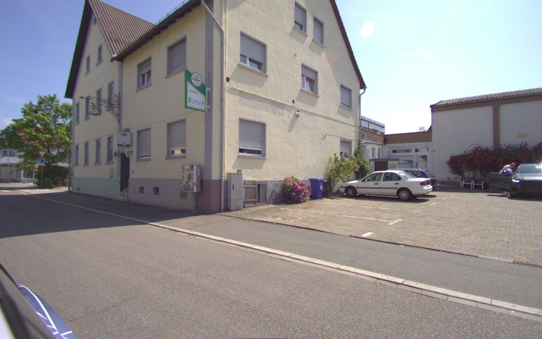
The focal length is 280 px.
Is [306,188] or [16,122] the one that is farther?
[16,122]

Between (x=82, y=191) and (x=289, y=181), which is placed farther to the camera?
(x=82, y=191)

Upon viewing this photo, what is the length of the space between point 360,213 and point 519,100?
54.5 feet

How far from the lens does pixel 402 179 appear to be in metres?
13.4

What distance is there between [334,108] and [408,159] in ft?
30.2

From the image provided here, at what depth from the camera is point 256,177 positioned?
12.2m

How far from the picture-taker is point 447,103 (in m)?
20.9

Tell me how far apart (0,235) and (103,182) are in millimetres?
12109

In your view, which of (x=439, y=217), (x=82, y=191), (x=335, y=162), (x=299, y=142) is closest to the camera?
(x=439, y=217)

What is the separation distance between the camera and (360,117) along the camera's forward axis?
65.4ft

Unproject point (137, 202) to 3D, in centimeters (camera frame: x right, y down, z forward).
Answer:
(-682, 174, 1480)

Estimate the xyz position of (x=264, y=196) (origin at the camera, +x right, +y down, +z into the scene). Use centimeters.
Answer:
(-12, 119, 1253)

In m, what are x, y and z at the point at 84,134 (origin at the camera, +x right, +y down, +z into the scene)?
(-13.99, -2.52, 21.61)

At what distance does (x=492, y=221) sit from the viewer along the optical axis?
8.35 metres

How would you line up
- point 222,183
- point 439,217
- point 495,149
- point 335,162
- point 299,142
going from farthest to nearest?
point 495,149 > point 335,162 > point 299,142 > point 222,183 > point 439,217

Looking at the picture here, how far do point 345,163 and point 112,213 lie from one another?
12073mm

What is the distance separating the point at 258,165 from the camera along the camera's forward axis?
1227 centimetres

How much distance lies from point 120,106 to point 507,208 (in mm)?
19314

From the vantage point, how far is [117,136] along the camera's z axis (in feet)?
49.2

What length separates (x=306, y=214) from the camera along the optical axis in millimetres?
10059

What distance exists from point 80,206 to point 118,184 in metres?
2.69

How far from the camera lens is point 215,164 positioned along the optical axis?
10553mm

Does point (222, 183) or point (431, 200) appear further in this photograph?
point (431, 200)
